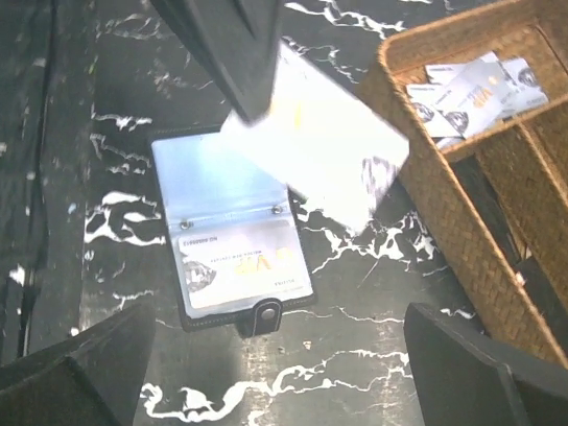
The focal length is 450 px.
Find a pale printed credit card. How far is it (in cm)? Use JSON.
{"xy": [242, 260], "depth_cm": 33.9}
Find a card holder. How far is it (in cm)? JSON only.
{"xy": [230, 221], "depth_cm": 34.4}
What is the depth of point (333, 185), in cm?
22.6
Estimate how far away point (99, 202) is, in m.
0.334
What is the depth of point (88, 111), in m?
0.353
